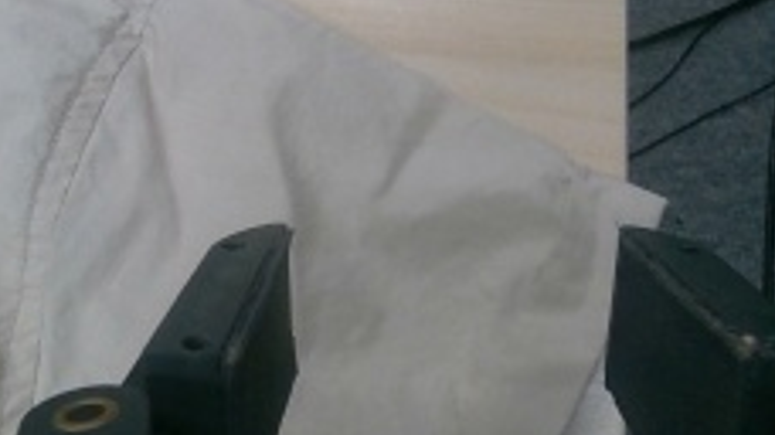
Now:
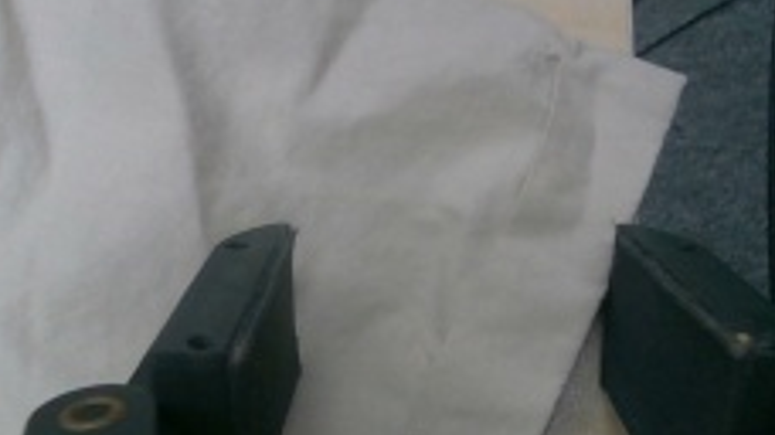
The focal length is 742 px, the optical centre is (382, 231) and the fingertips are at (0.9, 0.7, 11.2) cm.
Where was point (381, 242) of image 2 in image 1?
[431, 310]
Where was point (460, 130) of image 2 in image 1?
[492, 226]
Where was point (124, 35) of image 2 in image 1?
[240, 139]
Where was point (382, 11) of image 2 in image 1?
[438, 136]
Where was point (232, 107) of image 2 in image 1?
[323, 201]
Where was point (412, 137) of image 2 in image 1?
[458, 233]
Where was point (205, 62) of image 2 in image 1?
[303, 167]
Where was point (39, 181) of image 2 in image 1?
[172, 248]
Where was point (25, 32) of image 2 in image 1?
[164, 132]
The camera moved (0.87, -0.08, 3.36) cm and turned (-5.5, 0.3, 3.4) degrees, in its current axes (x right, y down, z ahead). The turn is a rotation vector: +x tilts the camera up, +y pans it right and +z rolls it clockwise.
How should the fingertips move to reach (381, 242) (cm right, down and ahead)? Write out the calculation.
In image 1: (431, 310)
Lens distortion: small
With the camera's turn undone = (431, 310) rotated by (5.5, -0.3, -3.4) degrees = (429, 236)
Shift in x = 429 - 381 = 48 px
Pixels from centre = 429 - 382 = 47 px
Depth = (focal length × move right - pixels from centre × move ahead) / shift = (742 × 0.87 - 47 × 3.36) / 48 = (645.54 - 157.92) / 48 = 487.62 / 48 = 10.2 cm
Right of the camera = (x - centre x) × depth / focal length = (381 - 382) × 10.2 / 742 = 0.0 cm
Down from the camera = (y - centre y) × depth / focal length = (242 - 231) × 10.2 / 742 = 0.2 cm
Offset = (right, down, depth) - fingertips = (0.0, 0.2, 10.2) - (0.9, 0.7, 11.2) = (-0.9, -0.5, -1.0) cm
Between the fingers? yes
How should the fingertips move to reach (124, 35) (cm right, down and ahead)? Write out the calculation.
In image 1: (240, 139)
Lens distortion: small
With the camera's turn undone = (240, 139) rotated by (5.5, -0.3, -3.4) degrees = (226, 74)
Shift in x = 226 - 124 = 102 px
Pixels from centre = 226 - 382 = -156 px
Depth = (focal length × move right - pixels from centre × move ahead) / shift = (742 × 0.87 - (-156) × 3.36) / 102 = (645.54 - (-524.16)) / 102 = 1169.7 / 102 = 11.5 cm
Right of the camera = (x - centre x) × depth / focal length = (124 - 382) × 11.5 / 742 = -4.0 cm
Down from the camera = (y - centre y) × depth / focal length = (35 - 231) × 11.5 / 742 = -3.0 cm
Offset = (right, down, depth) - fingertips = (-4.0, -3.0, 11.5) - (0.9, 0.7, 11.2) = (-4.9, -3.7, 0.3) cm
Between the fingers? no
